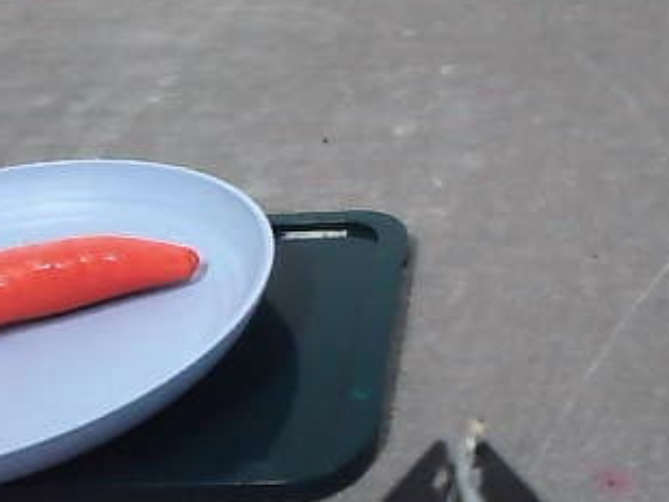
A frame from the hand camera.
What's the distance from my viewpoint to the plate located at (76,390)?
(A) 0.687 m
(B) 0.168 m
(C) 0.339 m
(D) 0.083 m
C
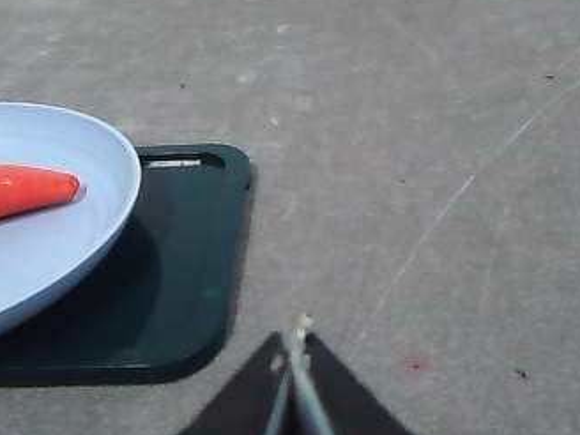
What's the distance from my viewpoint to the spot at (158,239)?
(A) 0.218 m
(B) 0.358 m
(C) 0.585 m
B
